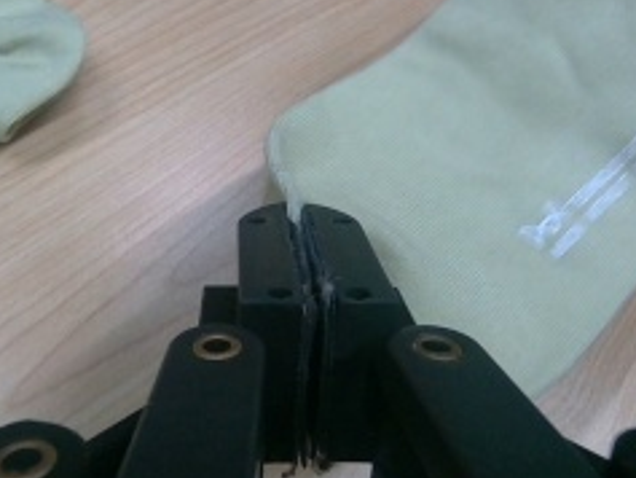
Quick one: the spot at pixel (6, 159) or the spot at pixel (422, 468), which is farther out from the camera? the spot at pixel (6, 159)
Quick one: the spot at pixel (484, 379) or the spot at pixel (339, 473), which is farther out from the camera? the spot at pixel (339, 473)
Quick one: the spot at pixel (256, 65) or the spot at pixel (57, 103), which is farther out from the camera? the spot at pixel (256, 65)
What's the camera's distance to the spot at pixel (33, 60), in centimeters? approx. 16.3cm
